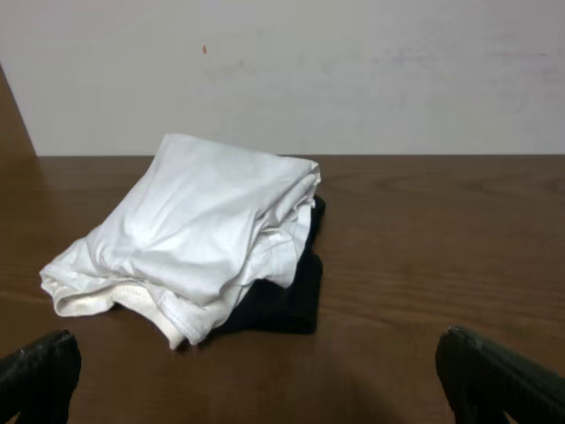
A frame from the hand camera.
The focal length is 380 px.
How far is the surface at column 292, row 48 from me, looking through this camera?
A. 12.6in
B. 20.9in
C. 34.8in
B. 20.9in
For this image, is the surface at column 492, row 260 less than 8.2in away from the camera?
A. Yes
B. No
B. No
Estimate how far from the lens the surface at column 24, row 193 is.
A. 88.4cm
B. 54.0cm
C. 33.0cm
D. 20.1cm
B. 54.0cm
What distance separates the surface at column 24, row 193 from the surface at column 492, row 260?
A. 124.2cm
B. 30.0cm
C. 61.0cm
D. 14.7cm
C. 61.0cm
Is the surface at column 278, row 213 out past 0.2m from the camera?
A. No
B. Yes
B. Yes
